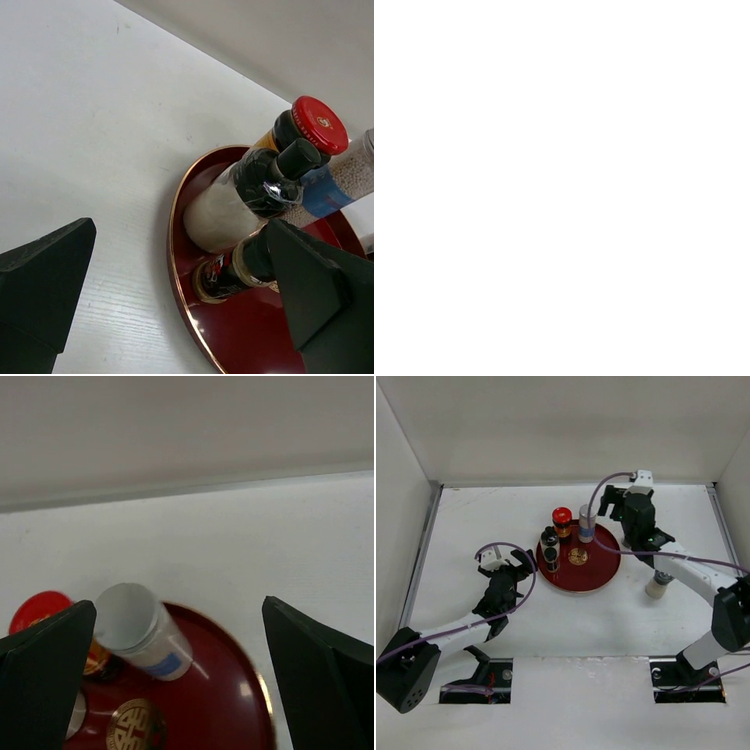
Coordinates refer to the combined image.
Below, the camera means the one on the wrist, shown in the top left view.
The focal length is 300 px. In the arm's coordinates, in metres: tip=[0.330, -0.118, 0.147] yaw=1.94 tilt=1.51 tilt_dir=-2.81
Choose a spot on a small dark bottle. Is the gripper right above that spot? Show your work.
Small dark bottle: pixel (238, 273)
Going straight down, the gripper lands at: (98, 295)
Error right in the image ≈ 0.084 m
Error up in the image ≈ 0.012 m
Image right, in the arm's axes = (cos(yaw), sin(yaw)) = (cos(1.94), sin(1.94)) = (-0.361, 0.933)
Image up, in the arm's axes = (-sin(yaw), cos(yaw)) = (-0.933, -0.361)
Move = error right × image right + error up × image up = 0.084 × (-0.361, 0.933) + 0.012 × (-0.933, -0.361) = (-0.042, 0.074) m
Goal = tip + move = (0.330, -0.118) + (-0.042, 0.074) = (0.288, -0.044) m
Distance to move = √((-0.042)² + 0.074²) = 0.085 m
Lined up (within 0.02 m)? 0.085 ≥ 0.02, so no
